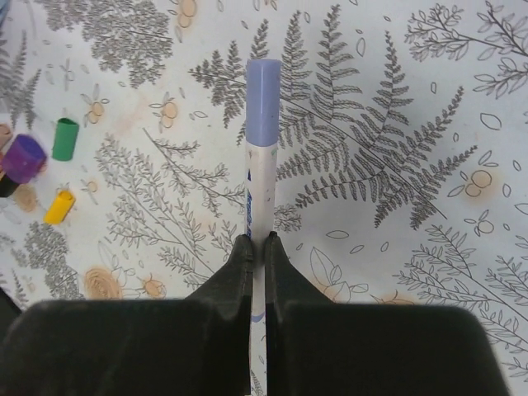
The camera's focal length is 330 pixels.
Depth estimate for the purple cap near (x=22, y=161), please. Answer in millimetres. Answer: 245 millimetres.
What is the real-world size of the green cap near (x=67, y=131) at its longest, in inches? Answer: Approximately 1.2 inches.
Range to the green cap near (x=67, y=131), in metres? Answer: 0.230 metres.
